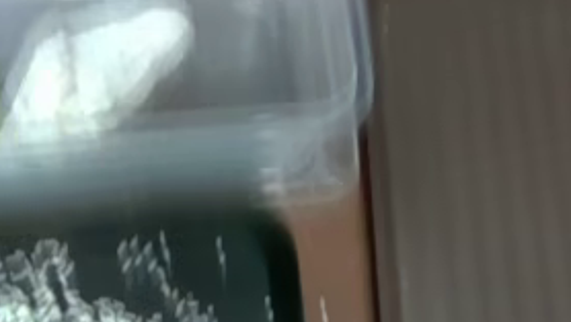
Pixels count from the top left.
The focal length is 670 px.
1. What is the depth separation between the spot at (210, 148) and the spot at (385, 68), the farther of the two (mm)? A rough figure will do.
126
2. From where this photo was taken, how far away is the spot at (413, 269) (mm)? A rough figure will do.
348
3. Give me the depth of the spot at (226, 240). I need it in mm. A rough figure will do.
341
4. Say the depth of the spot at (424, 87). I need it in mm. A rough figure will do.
383
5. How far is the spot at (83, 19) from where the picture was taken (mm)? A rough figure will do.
361
